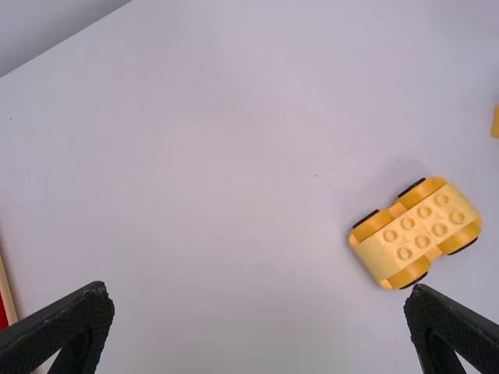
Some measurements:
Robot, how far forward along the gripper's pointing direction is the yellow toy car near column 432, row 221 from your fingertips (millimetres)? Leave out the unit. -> 121
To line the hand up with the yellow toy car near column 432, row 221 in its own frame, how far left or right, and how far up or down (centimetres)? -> right by 13.0 and down by 4.7
